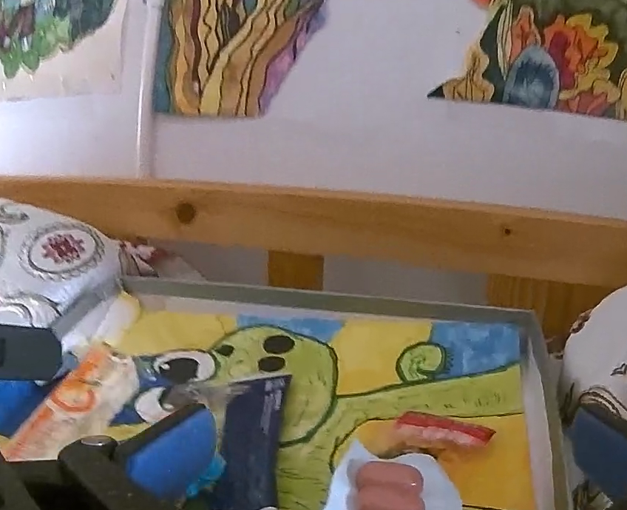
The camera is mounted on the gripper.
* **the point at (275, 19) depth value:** 0.517 m
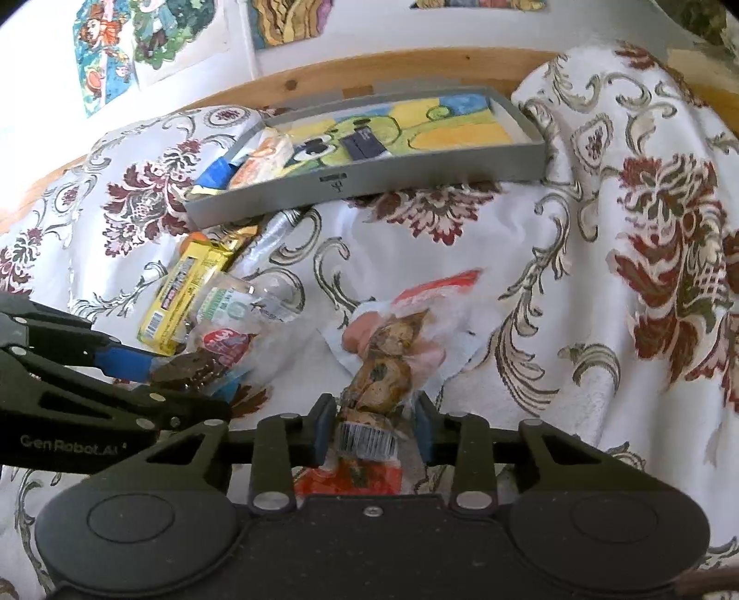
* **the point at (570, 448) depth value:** 0.069 m
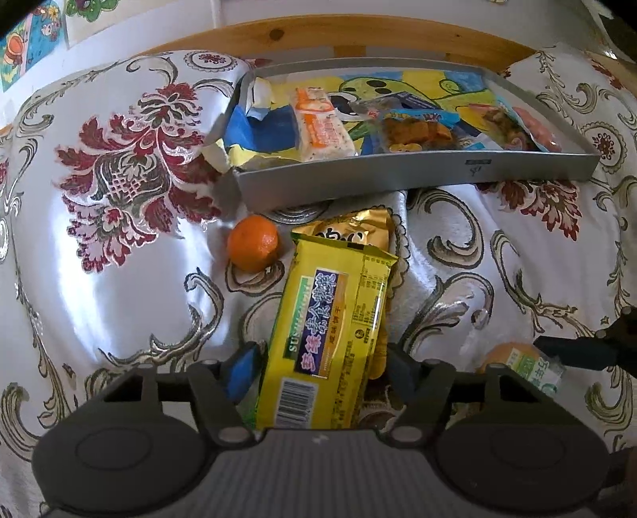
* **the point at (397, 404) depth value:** 0.144 m
